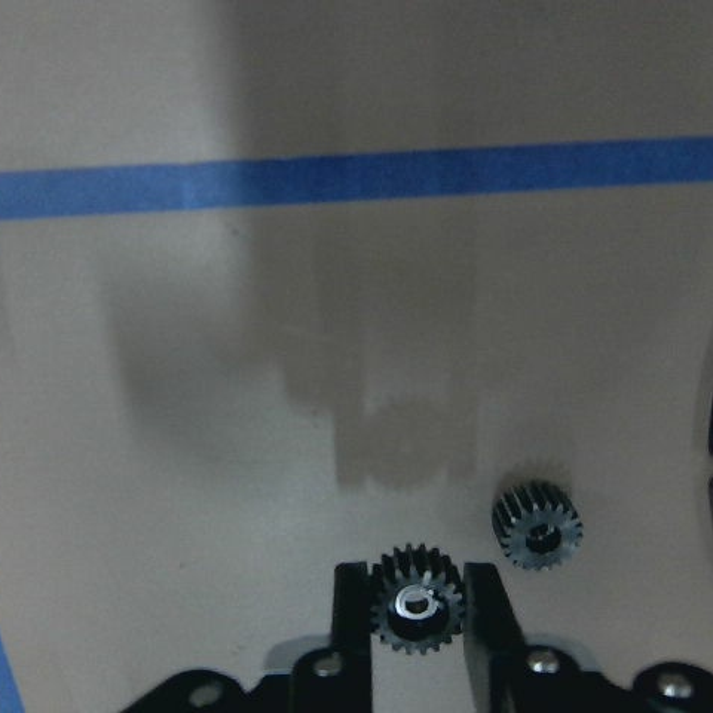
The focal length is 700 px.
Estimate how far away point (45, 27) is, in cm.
14.5
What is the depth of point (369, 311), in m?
0.180
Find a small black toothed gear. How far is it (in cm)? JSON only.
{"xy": [415, 580], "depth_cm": 15.7}
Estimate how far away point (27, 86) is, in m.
0.150
